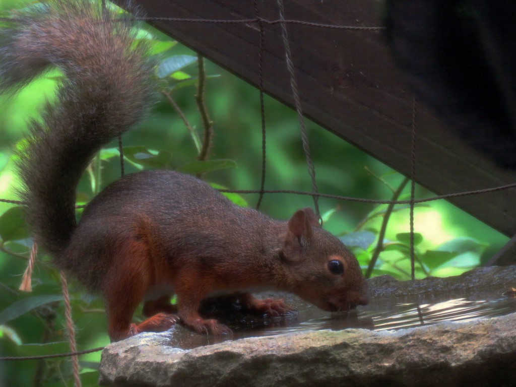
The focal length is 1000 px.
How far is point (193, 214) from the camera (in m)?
0.663
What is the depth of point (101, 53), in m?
0.691
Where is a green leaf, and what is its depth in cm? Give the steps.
Location: (206, 166)
Edge pixels: (177, 170), (235, 163)
Apparent size = √((235 - 177)² + (170 - 163)²) = 58 px
Actual size ≈ 4.6 cm
Distance from the camera = focal length · actual size / apparent size = 1000 · 4.6 / 58 = 79.3 cm
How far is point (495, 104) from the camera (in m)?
0.683
